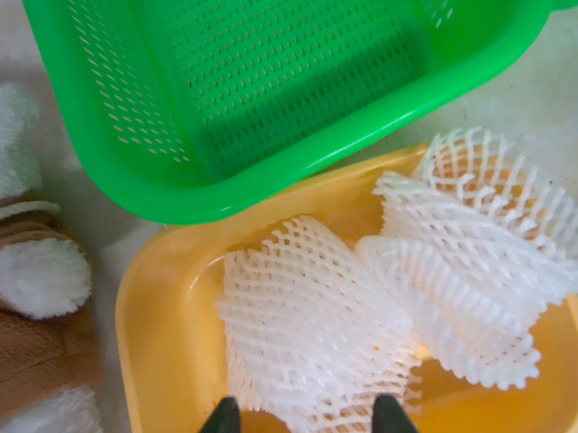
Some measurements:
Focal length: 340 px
Pulling the yellow tray at <160, 342> toward the side edge of the photo it's farthest from: left or right?
right
If you cut the photo in half but wanted to keep the part of the yellow tray at <160, 342>, which half would you throw away, left or right?
right
